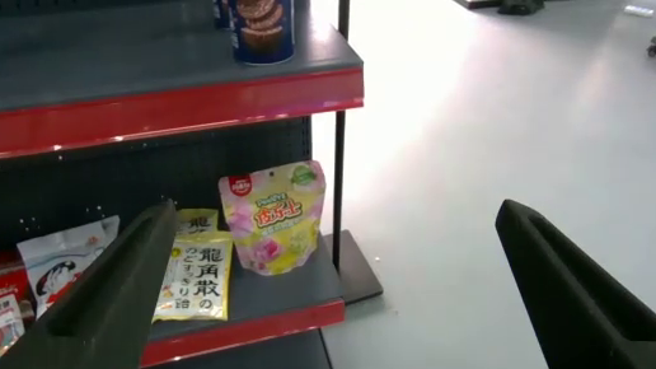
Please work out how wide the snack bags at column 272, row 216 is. 15.6 centimetres, roughly.
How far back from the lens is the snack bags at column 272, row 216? It's about 68.4 centimetres away.
